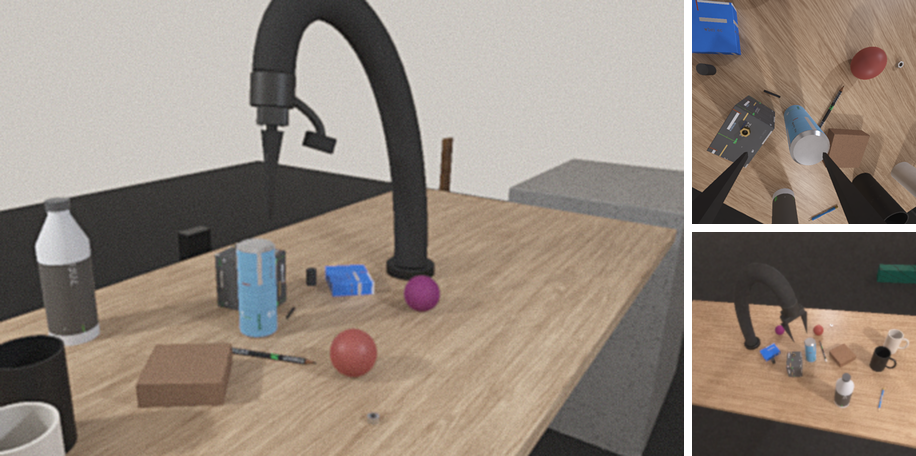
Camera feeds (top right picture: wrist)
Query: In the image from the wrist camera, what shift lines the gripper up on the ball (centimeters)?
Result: right 14.0 cm / up 9.8 cm
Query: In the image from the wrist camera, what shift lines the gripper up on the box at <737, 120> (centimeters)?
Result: left 7.4 cm / up 1.1 cm
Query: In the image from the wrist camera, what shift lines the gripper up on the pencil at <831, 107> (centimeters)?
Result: right 9.9 cm / up 0.9 cm
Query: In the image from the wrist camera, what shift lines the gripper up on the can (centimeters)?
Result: right 2.1 cm / up 0.2 cm
